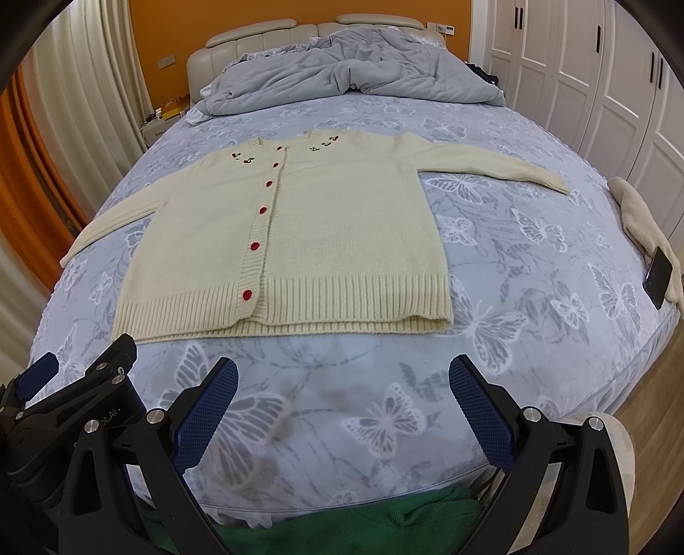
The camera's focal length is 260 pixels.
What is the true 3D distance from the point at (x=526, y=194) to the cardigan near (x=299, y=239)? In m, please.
0.456 metres
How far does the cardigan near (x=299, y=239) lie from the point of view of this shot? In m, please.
0.340 metres
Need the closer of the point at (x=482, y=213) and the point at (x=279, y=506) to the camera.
the point at (x=279, y=506)
